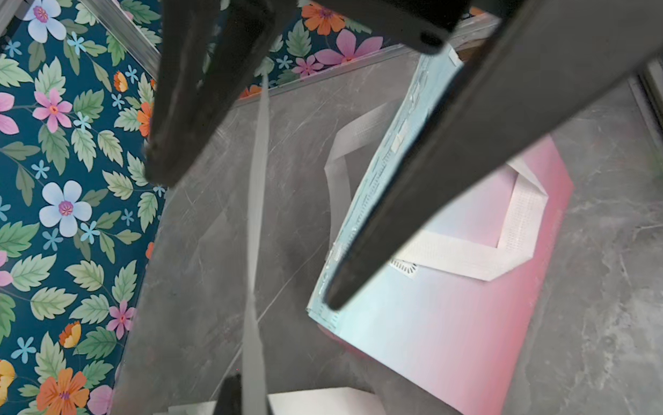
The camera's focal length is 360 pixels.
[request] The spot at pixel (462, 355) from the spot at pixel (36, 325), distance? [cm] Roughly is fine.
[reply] 56
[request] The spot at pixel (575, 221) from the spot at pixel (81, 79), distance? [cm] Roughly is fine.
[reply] 75
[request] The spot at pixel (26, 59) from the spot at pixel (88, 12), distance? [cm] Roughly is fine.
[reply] 17
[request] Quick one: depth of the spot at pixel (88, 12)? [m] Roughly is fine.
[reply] 0.59
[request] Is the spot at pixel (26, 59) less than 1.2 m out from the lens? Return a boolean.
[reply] true
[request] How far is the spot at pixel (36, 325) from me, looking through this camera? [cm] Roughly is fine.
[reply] 47
